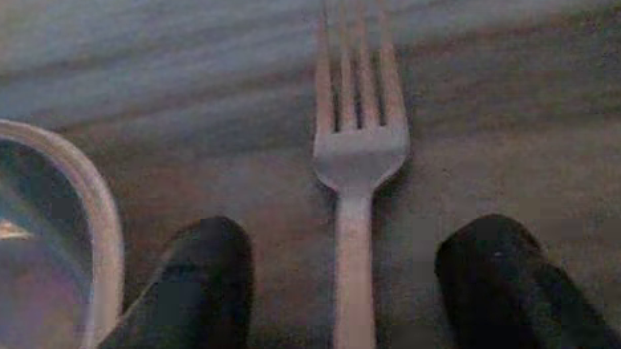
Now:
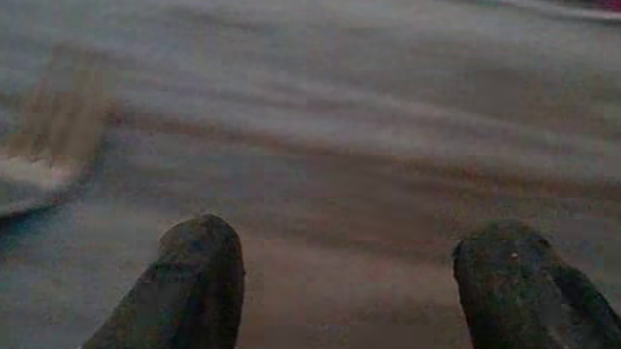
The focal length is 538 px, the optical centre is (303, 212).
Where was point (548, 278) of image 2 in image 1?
on the gripper
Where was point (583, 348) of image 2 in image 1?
on the gripper
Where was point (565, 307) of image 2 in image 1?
on the gripper
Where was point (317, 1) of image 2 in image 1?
out of view
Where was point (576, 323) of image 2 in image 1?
on the gripper
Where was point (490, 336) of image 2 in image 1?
on the gripper
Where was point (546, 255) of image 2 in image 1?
on the gripper
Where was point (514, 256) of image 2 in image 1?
on the gripper
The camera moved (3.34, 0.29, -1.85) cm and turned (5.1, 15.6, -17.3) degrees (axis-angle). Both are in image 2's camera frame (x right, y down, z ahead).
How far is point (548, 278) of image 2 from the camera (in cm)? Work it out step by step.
In image 1: it moves with the camera, so can't triangulate
Depth by eye: about 7.3 cm
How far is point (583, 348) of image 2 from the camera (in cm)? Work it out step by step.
In image 1: it moves with the camera, so can't triangulate
Depth by eye: about 6.3 cm
